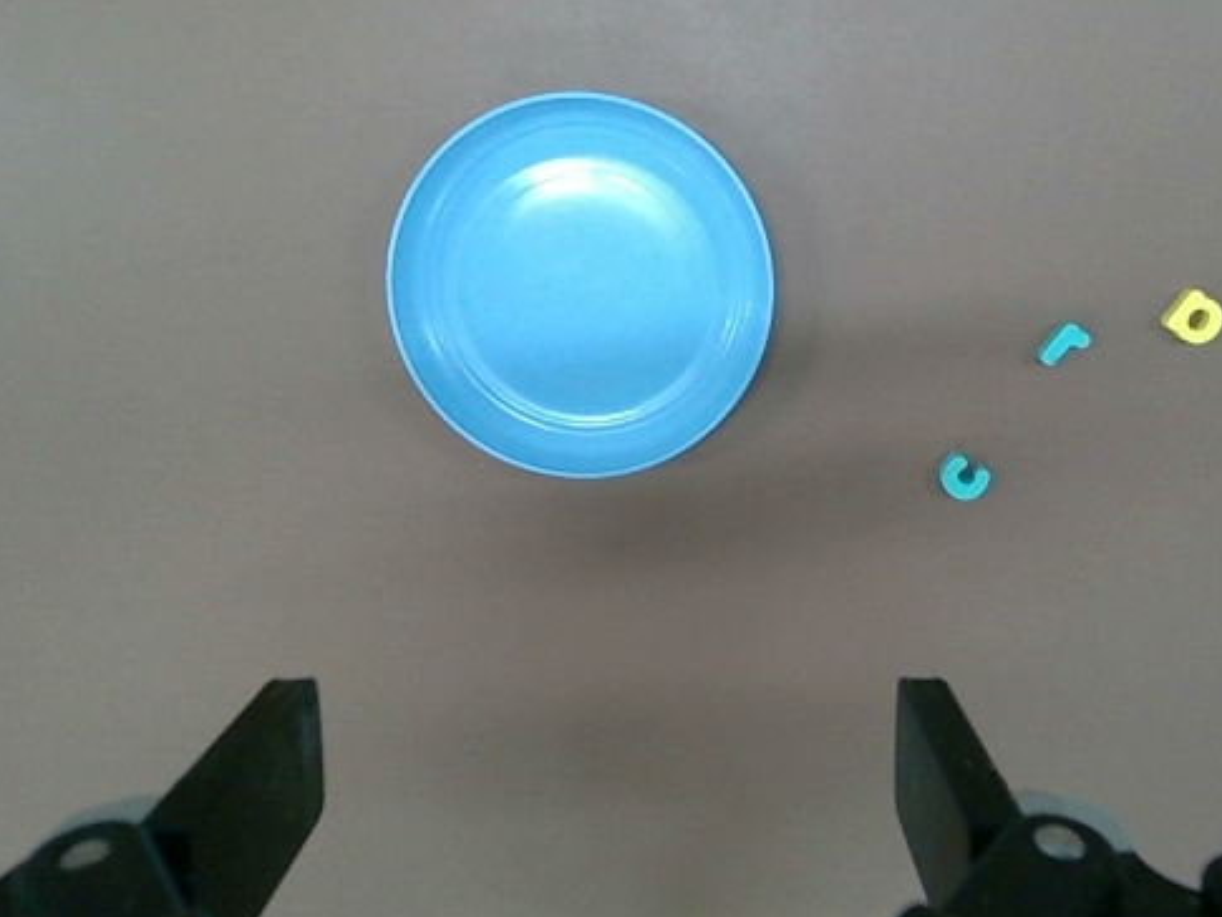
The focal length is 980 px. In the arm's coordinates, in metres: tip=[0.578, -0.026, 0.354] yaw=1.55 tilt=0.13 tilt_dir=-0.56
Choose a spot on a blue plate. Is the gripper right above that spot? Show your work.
Blue plate: at (583, 283)
Where the gripper would land: (697, 316)
Gap right in the image: about -0.059 m
Gap up in the image: about 0.018 m
Image right, in the arm's axes = (cos(yaw), sin(yaw)) = (cos(1.55), sin(1.55)) = (0.021, 1.000)
Image up, in the arm's axes = (-sin(yaw), cos(yaw)) = (-1.000, 0.021)
Move = gap right * image right + gap up * image up = -0.059 * (0.021, 1.000) + 0.018 * (-1.000, 0.021) = (-0.019, -0.059) m
Goal = tip + move = (0.578, -0.026) + (-0.019, -0.059) = (0.559, -0.085) m
Distance to move = sqrt((-0.019)^2 + (-0.059)^2) = 0.062 m
Lined up (within 0.02 m)? 0.062 >= 0.02, so no
